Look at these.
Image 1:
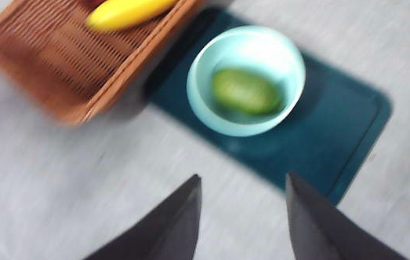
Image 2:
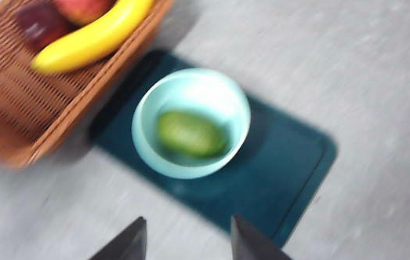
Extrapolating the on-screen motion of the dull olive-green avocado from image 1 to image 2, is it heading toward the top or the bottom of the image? the bottom
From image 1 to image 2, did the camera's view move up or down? up
